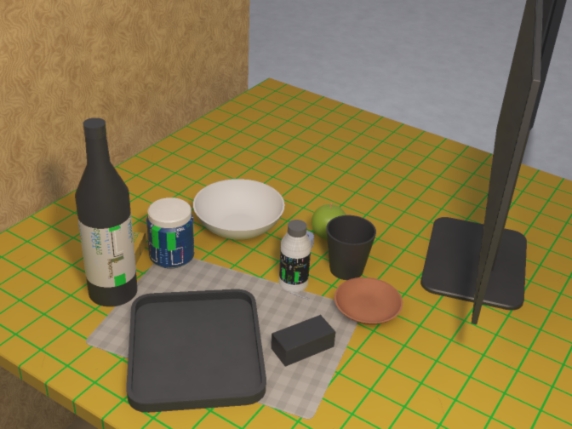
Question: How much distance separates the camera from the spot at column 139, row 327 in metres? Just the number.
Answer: 1.143

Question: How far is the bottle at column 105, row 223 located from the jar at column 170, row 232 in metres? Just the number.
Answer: 0.144

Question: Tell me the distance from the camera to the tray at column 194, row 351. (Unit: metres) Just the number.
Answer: 1.108

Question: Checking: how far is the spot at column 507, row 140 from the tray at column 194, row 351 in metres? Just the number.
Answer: 0.537

